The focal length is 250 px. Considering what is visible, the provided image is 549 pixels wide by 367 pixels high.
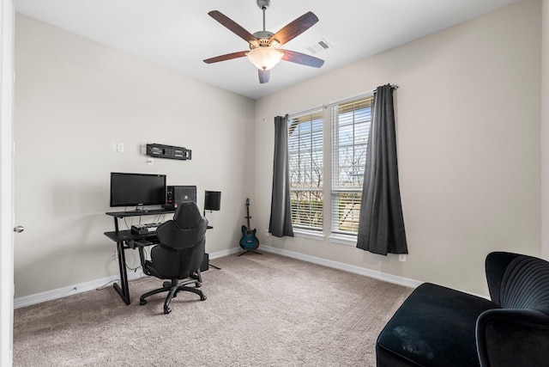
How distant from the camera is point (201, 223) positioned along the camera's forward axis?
257cm

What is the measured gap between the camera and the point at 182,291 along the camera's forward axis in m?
2.90

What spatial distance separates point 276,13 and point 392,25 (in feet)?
4.25

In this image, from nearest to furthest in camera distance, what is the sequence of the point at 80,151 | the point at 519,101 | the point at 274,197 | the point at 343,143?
the point at 519,101, the point at 80,151, the point at 343,143, the point at 274,197

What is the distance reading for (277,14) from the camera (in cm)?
254

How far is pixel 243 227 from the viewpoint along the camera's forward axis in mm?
4633

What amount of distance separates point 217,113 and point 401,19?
2.96 m

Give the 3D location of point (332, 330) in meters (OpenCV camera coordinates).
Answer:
(0.50, 1.26, 2.13)

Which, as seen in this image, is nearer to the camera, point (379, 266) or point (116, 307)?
point (116, 307)

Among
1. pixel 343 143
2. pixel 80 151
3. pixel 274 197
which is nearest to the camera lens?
pixel 80 151

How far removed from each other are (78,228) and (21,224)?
0.48m

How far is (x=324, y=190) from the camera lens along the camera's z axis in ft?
12.9

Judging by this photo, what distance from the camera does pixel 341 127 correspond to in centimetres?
376

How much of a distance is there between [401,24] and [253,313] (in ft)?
11.2

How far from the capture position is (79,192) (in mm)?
2900

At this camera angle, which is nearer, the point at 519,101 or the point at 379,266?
the point at 519,101

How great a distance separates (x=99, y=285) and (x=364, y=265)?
3.40 metres

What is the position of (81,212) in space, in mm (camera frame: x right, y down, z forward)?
(-2277, 345, 2932)

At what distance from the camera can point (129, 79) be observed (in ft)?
10.9

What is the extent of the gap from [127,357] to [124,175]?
6.51 ft

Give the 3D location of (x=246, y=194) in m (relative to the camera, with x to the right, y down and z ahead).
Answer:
(-0.55, 0.22, 4.86)

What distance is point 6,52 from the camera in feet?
2.41
